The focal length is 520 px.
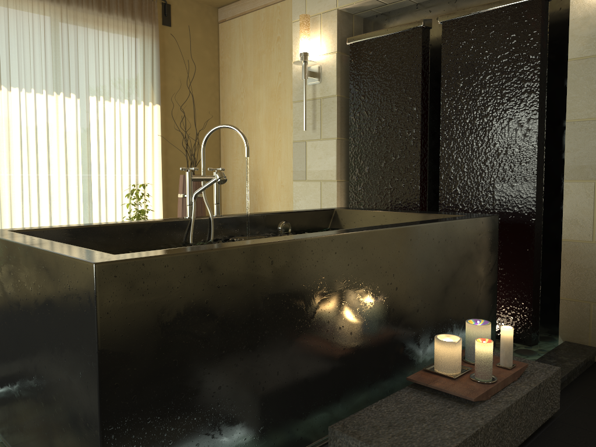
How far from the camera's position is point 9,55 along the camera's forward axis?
12.6ft

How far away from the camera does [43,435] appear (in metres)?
1.48

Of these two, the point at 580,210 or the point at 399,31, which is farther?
the point at 399,31

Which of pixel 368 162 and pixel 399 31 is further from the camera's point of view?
pixel 368 162

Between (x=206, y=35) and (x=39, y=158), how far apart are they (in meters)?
2.06

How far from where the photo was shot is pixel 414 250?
2.13 metres

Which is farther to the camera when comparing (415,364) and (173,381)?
(415,364)

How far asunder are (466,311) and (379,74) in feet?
5.78

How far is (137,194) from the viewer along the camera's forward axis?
13.1 ft

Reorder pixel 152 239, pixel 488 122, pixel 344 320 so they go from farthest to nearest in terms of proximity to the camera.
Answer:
pixel 488 122
pixel 152 239
pixel 344 320

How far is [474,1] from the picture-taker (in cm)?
329

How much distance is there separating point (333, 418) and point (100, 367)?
3.00ft

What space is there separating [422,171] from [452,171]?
22cm

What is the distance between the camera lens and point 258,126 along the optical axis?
487 cm

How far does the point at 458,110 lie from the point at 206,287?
2247 millimetres

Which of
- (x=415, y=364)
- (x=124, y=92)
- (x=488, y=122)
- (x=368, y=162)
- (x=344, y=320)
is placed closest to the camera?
(x=344, y=320)

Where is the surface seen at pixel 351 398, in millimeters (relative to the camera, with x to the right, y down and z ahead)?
(196, 664, 1875)

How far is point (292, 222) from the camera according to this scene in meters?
2.98

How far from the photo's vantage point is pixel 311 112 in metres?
3.93

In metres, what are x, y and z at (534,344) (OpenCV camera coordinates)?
(1.31, 0.72, 2.87)

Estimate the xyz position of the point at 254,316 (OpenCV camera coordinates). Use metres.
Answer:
(-0.13, 0.30, 1.53)

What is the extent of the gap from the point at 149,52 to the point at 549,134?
3409mm

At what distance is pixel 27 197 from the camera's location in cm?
400
